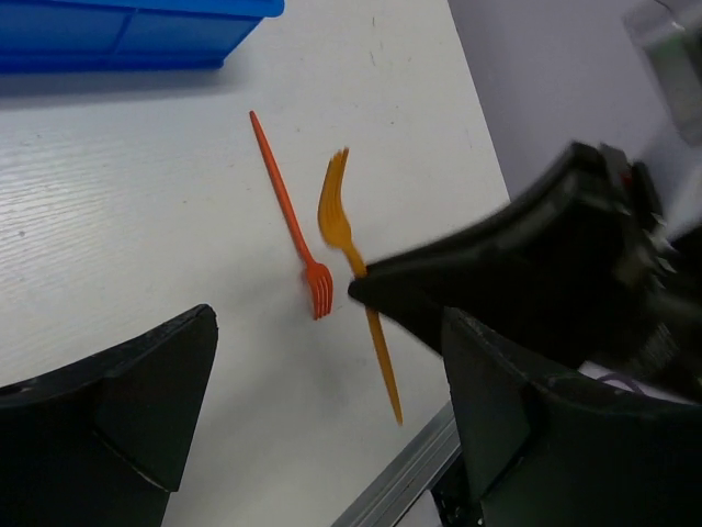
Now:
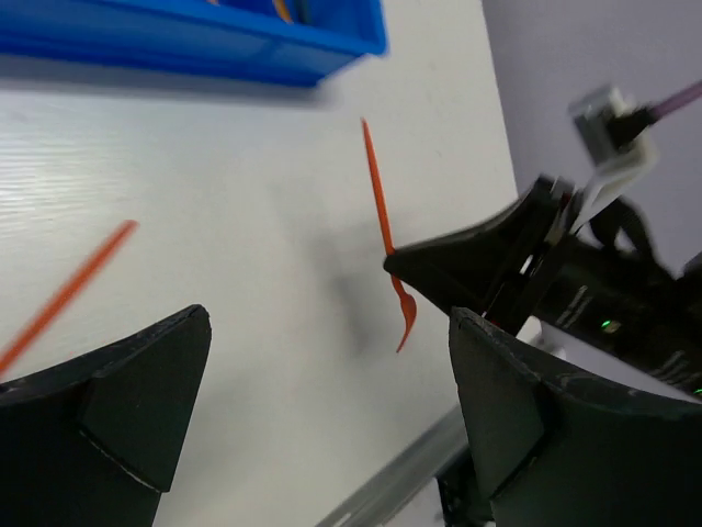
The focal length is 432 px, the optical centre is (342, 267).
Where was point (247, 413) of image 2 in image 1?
hidden
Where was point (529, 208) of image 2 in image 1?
moved
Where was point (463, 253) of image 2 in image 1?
moved
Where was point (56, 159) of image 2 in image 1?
out of view
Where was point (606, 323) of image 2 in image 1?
moved
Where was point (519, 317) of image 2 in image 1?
moved
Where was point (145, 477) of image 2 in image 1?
on the gripper
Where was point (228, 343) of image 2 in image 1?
hidden
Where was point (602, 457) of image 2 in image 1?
on the gripper
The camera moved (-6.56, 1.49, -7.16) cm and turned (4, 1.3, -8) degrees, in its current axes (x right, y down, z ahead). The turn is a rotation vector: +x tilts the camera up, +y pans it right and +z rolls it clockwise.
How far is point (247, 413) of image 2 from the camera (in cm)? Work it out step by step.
Match in image 1: hidden, so can't triangulate
Depth ~ 33.1 cm
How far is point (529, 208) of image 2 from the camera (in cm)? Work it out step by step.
Match in image 1: it moved, so can't triangulate
Depth ~ 25.9 cm
